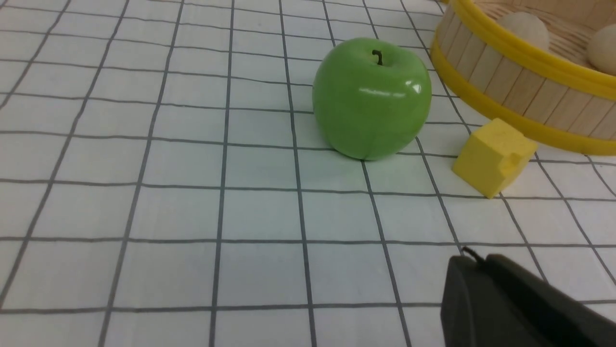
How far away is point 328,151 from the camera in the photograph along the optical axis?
0.998 ft

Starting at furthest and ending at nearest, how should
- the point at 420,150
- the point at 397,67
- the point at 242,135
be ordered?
the point at 420,150 → the point at 242,135 → the point at 397,67

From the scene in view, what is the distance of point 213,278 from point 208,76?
0.18 meters

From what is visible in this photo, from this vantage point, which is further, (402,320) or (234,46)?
(234,46)

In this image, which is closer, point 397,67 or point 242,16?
point 397,67

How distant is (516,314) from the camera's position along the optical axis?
0.09 m

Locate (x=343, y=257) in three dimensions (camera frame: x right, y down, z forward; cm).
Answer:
(1.9, 4.4, 24.5)

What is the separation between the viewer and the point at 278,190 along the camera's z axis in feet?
0.89

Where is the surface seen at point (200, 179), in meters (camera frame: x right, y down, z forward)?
(-0.068, 0.000, 0.267)

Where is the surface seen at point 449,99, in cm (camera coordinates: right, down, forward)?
(12.0, -6.9, 37.7)

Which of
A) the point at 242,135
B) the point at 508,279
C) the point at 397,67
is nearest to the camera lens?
the point at 508,279

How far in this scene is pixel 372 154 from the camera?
29.0cm

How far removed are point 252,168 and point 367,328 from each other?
12.2 cm

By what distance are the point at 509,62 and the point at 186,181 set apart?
256mm

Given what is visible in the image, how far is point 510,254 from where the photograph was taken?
0.27 m

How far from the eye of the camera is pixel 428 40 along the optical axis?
1.477 feet

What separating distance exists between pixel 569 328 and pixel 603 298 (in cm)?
21.3

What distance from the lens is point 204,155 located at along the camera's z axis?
0.28 metres

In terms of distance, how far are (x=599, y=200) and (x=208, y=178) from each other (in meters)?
0.28

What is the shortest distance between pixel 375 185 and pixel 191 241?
124mm

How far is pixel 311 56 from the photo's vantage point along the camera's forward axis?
390 mm

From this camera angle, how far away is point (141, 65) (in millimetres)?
337

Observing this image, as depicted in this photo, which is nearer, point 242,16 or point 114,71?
point 114,71
